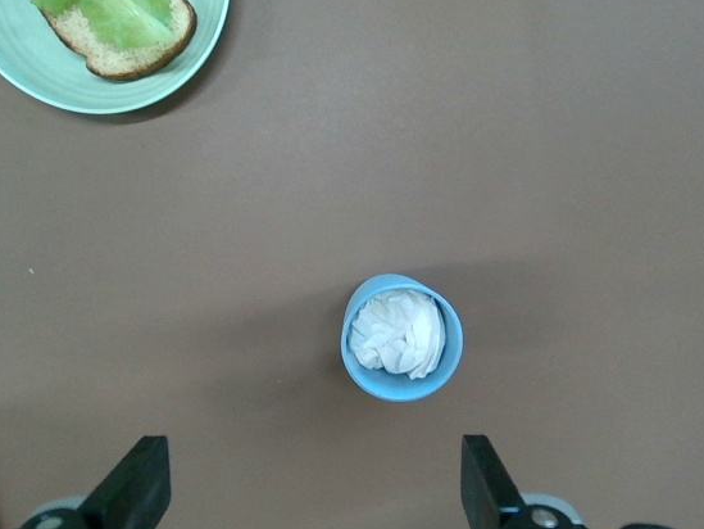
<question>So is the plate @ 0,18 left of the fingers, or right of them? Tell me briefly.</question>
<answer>I'd say left.</answer>
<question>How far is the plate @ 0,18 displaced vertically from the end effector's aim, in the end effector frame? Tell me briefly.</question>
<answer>That's 22.3 centimetres up, gripper frame.</answer>
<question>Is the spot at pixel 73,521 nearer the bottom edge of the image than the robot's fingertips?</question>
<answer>Yes.</answer>
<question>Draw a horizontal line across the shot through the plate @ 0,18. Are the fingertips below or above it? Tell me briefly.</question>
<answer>In the shot, the fingertips are below the plate @ 0,18.</answer>
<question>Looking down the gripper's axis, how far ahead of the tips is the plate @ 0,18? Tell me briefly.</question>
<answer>Close to 22.5 centimetres.</answer>
